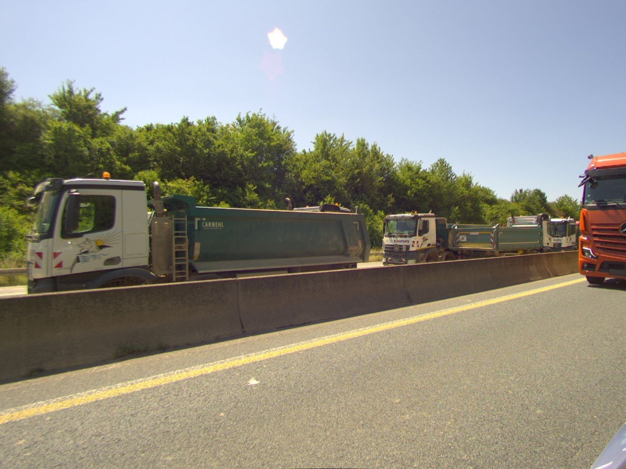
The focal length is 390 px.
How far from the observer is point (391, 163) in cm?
5241

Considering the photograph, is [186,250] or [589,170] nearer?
[186,250]

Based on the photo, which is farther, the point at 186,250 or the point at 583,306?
the point at 186,250

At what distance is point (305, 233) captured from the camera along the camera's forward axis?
10895mm

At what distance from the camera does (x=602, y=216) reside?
34.6 feet

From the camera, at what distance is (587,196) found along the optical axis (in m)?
10.9

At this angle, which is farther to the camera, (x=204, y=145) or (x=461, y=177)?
(x=461, y=177)

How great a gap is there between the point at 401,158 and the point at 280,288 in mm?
54531

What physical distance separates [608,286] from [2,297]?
13.1 metres

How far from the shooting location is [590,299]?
836 cm

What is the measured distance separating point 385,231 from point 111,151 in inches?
925

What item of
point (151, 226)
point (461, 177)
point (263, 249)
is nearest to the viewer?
point (151, 226)

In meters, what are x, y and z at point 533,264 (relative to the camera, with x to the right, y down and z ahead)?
(7.35, 0.97, 12.66)

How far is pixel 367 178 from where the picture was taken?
49.1 meters

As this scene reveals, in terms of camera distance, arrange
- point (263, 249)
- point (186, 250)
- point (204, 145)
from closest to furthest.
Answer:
point (186, 250) < point (263, 249) < point (204, 145)

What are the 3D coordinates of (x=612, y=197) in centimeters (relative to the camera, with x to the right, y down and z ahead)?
(826, -98, 1039)

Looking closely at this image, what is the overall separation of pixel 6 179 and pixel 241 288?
28.4 meters

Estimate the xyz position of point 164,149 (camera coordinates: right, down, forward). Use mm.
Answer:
(-12305, -6783, 32645)

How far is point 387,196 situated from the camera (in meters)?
48.5

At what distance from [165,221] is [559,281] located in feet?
36.9

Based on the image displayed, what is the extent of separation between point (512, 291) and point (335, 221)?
5.10 metres

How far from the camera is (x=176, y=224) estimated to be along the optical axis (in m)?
9.66

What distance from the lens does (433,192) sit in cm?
5227
